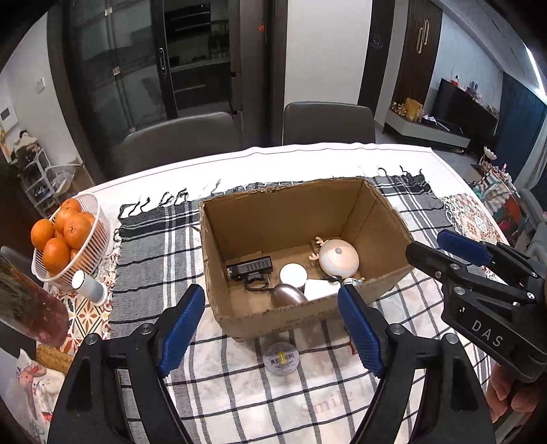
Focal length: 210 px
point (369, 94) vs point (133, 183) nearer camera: point (133, 183)
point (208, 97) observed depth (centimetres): 261.0
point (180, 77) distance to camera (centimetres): 223.8
